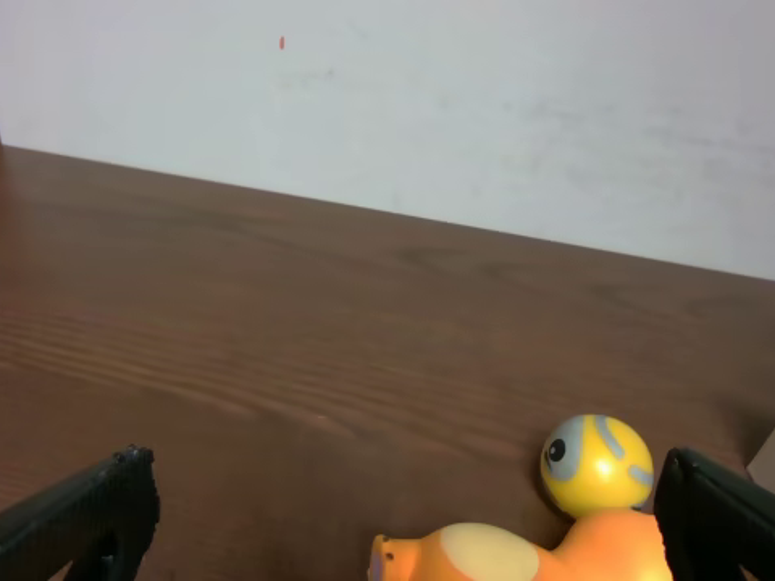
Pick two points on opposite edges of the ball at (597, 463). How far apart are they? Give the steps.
Actual size ≈ 5.6 cm
Edge pixels: (541, 473), (649, 454)
Apparent size = √((649 - 541)² + (473 - 454)²) = 110 px
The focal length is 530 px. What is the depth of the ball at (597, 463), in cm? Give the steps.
Depth = focal length × actual size / apparent size = 530 × 5.6 / 110 = 27.0 cm
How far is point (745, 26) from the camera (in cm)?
47.9
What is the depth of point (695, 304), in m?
0.527
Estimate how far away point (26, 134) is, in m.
0.642
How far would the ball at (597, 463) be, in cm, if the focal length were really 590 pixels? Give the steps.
Depth = focal length × actual size / apparent size = 590 × 5.6 / 110 = 30.0 cm
